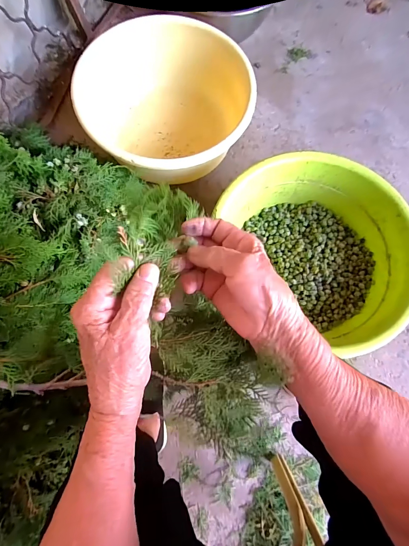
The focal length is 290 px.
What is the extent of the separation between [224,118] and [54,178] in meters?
0.53

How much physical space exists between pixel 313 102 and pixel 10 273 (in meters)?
0.95

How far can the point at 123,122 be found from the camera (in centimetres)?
83.8

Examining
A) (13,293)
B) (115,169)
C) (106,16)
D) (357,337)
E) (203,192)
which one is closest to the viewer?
(13,293)

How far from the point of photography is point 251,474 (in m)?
0.64

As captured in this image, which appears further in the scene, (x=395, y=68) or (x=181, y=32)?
(x=395, y=68)

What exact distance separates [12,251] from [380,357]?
32.85 inches

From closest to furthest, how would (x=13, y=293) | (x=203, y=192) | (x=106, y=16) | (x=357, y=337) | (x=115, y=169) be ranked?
1. (x=13, y=293)
2. (x=357, y=337)
3. (x=115, y=169)
4. (x=203, y=192)
5. (x=106, y=16)

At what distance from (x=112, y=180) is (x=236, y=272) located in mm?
513

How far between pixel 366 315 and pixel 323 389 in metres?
0.50

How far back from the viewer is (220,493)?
630 millimetres

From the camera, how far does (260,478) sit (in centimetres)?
64.1

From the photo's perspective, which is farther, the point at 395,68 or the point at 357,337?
the point at 395,68

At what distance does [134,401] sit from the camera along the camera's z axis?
0.22 metres

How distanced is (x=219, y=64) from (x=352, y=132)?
44.3cm

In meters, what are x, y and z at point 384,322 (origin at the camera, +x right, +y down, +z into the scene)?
(0.365, 0.101, 0.584)

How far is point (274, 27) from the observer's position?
97.9 cm

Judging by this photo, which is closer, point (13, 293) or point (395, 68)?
point (13, 293)

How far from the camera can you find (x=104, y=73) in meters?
0.76

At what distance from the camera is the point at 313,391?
23.3 cm

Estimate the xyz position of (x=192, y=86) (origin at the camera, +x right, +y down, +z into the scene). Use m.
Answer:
(-0.035, -0.547, 0.844)

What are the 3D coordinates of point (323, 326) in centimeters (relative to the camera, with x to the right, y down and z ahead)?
(27.8, 12.6, 67.5)

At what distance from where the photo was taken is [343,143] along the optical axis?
863mm
